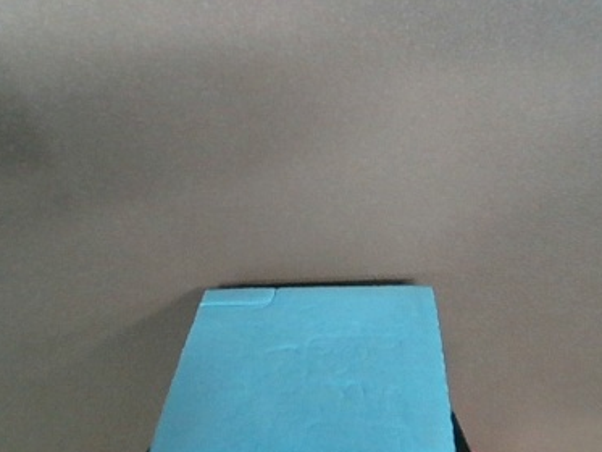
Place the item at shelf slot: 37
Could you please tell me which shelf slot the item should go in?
Shelf slot 37
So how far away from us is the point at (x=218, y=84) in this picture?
About 15.7 centimeters.
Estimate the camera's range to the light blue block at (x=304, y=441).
About 12.7 centimeters.
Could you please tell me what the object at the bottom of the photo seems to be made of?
Possibly plastic or foam, but it's hard to be sure.
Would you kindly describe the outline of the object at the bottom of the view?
It has a flat, four-sided outline that is narrower at the top and widens toward the bottom.
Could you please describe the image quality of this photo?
The photo is somewhat soft and grainy, with dim lighting.
